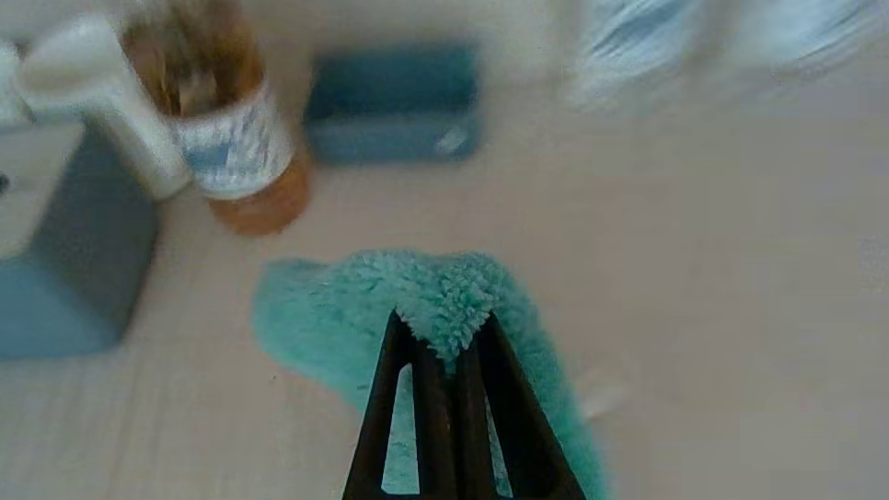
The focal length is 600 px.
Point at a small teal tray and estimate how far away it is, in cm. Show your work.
Position in the image: (392, 101)
Edge pixels: (309, 105), (477, 102)
Apparent size = √((477 − 309)² + (105 − 102)²) = 168 px
Real size ≈ 11.3 cm
Depth = focal length × real size / apparent size = 600 × 11.3 / 168 = 40.4 cm
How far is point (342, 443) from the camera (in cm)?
29.9
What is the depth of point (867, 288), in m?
0.300
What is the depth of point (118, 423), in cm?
33.0
